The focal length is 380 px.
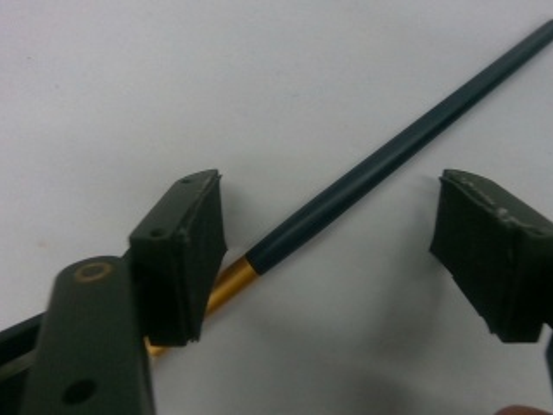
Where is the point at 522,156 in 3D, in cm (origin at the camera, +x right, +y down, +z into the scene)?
(6.8, -1.4, 9.9)

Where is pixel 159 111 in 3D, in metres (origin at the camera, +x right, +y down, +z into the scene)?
(-0.032, -0.027, 0.107)

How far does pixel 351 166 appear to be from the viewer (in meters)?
0.10

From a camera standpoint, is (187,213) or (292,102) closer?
(187,213)

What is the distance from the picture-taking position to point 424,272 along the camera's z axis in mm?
101

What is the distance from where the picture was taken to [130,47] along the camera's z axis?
0.11m

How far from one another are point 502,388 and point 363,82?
0.305ft

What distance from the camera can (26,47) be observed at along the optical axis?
109 millimetres

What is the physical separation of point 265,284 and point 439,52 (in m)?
0.08

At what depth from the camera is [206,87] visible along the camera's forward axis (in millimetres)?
106

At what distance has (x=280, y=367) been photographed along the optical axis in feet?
0.34

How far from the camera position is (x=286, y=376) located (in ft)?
0.34

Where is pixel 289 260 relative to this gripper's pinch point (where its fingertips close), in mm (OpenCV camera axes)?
(-13, 6, -8)

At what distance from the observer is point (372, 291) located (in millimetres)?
102

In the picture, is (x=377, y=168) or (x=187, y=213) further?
(x=377, y=168)

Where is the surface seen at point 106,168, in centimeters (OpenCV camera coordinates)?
(-4.7, -1.1, 10.8)

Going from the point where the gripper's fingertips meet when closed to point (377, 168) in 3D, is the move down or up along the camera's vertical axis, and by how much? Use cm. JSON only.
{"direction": "up", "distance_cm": 1.9}

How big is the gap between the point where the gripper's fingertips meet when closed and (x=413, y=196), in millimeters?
26

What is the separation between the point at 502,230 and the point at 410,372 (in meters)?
0.06

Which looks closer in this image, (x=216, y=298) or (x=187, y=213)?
(x=187, y=213)

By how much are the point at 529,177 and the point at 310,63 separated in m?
0.07

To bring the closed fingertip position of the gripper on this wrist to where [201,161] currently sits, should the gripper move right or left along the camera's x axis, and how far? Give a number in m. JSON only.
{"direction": "left", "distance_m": 0.038}

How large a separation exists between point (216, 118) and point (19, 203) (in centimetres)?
6.0

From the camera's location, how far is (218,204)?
91 mm
